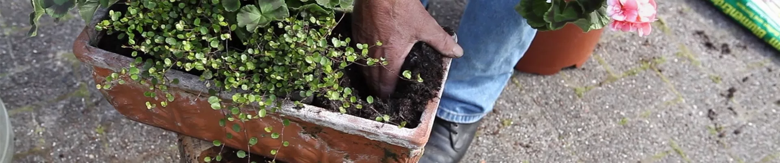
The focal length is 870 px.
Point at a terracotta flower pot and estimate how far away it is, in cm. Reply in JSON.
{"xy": [558, 50], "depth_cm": 171.7}
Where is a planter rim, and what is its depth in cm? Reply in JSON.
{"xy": [304, 113], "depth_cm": 104.9}
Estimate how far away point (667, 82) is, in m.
1.876
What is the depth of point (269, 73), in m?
1.043
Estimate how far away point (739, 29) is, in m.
2.030
